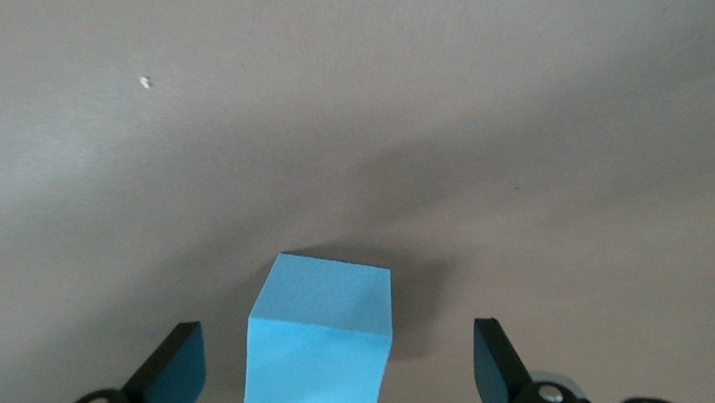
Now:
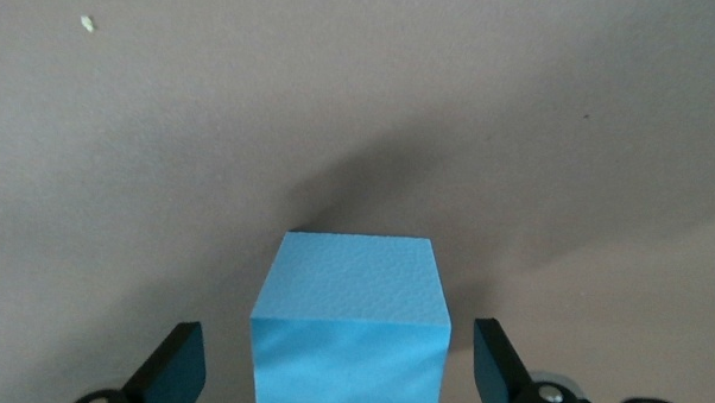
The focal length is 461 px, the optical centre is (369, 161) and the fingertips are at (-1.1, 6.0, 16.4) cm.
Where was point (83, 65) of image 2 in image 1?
[137, 112]
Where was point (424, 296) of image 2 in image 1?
[377, 314]
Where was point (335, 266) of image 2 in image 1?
[314, 285]
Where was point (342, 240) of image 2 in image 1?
[322, 264]
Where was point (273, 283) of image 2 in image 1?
[266, 294]
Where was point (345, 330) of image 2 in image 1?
[317, 335]
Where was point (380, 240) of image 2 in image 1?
[351, 267]
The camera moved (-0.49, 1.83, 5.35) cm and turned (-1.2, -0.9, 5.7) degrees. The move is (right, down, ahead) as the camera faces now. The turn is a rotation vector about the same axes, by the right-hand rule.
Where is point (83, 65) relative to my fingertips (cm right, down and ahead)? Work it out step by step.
Match in image 1: (137, 112)
Lens distortion: small
Corrected for the turn = (137, 112) rotated by (1.2, 0.9, -5.7) degrees = (141, 125)
Parallax in y = 125 - 65 = 60 px
Pixels from centre = 125 - 161 = -36 px
Depth = (focal length * move down - pixels from centre * move ahead) / parallax = (461 * 1.83 - (-36) * 5.35) / 60 = (843.63 - (-192.6)) / 60 = 1036.23 / 60 = 17.3 cm
Right of the camera ≈ -10.9 cm
Down from the camera ≈ -3.6 cm
Offset = (right, down, depth) - fingertips = (-10.9, -3.6, 17.3) - (-1.1, 6.0, 16.4) = (-9.8, -9.6, 0.9) cm
Between the fingers? no
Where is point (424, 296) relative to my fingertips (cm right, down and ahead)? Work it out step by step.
Match in image 1: (377, 314)
Lens distortion: small
Corrected for the turn = (377, 314) rotated by (1.2, 0.9, -5.7) degrees = (399, 302)
Parallax in x = 399 - 424 = -25 px
Pixels from centre = 399 - 369 = 30 px
Depth = (focal length * move right - pixels from centre * move ahead) / parallax = (461 * (-0.49) - 30 * 5.35) / (-25) = (-225.89 - 160.5) / (-25) = -386.39 / (-25) = 15.5 cm
Right of the camera = (x - centre x) * depth / focal length = (424 - 369) * 15.5 / 461 = 1.8 cm
Down from the camera = (y - centre y) * depth / focal length = (296 - 161) * 15.5 / 461 = 4.5 cm
Offset = (right, down, depth) - fingertips = (1.8, 4.5, 15.5) - (-1.1, 6.0, 16.4) = (2.9, -1.5, -0.9) cm
Between the fingers? maybe
